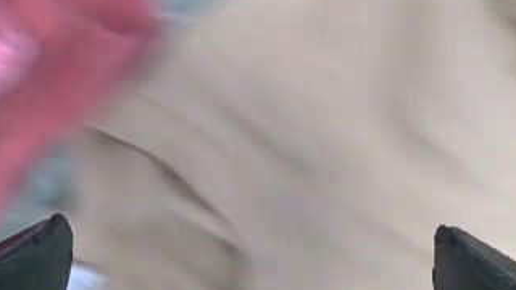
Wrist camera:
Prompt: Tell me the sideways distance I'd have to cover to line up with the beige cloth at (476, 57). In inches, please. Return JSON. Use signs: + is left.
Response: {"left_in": -3.5}

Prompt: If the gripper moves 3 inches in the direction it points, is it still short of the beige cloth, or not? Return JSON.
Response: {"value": true}

